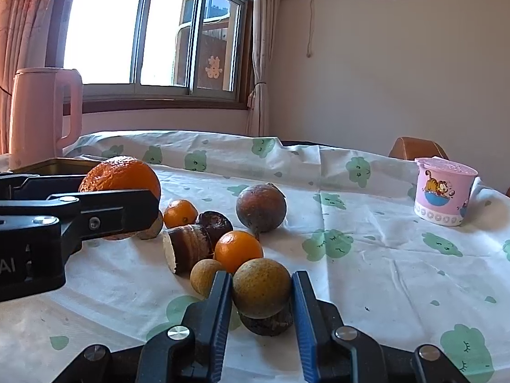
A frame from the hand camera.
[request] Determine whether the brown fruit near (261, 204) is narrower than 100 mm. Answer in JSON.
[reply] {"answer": true}
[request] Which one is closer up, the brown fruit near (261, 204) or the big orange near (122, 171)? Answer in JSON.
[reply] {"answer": "big orange"}
